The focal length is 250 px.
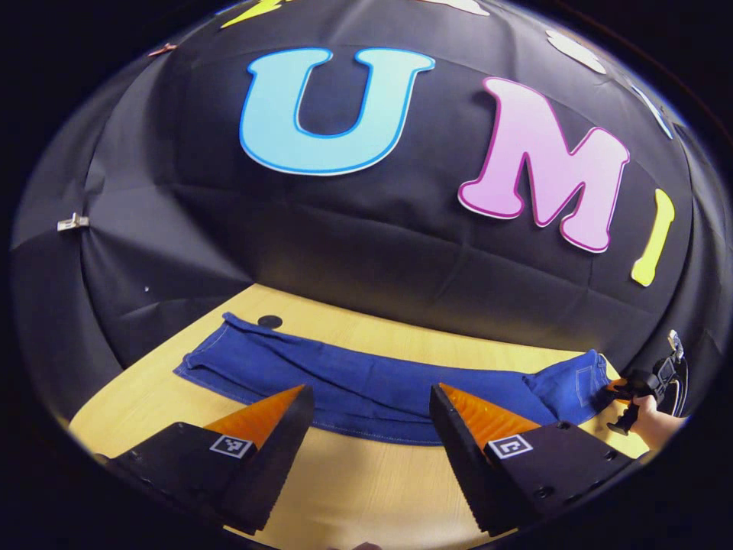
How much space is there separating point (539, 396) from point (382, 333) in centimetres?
38.7

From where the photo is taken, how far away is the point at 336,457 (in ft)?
0.769

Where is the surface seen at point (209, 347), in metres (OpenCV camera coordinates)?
(-0.278, 0.144, 0.350)

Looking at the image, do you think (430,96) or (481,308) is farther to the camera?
(481,308)

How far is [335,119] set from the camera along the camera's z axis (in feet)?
1.009

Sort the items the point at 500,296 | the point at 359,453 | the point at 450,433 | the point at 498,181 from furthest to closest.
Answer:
1. the point at 500,296
2. the point at 498,181
3. the point at 359,453
4. the point at 450,433

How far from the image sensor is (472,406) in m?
0.110

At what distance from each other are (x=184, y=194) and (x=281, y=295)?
0.388m

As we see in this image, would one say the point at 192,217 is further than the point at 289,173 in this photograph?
Yes

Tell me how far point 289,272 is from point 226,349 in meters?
0.240

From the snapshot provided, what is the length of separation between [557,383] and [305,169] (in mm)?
692

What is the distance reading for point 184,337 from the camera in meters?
0.355

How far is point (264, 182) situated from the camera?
39.0 cm

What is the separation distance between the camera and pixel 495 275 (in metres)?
0.422

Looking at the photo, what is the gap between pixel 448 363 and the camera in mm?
446

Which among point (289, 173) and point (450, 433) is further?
point (289, 173)

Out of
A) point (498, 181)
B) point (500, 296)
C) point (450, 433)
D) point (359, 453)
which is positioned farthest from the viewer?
point (500, 296)

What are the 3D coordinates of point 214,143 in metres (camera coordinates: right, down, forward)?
(-0.302, -0.296, 0.345)

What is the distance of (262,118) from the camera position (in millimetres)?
309

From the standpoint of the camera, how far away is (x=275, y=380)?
13.37 inches

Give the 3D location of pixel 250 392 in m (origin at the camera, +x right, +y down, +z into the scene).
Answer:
(-0.180, 0.202, 0.304)

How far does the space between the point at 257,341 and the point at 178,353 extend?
16.1 centimetres

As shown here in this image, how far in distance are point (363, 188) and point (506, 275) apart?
1.055 feet
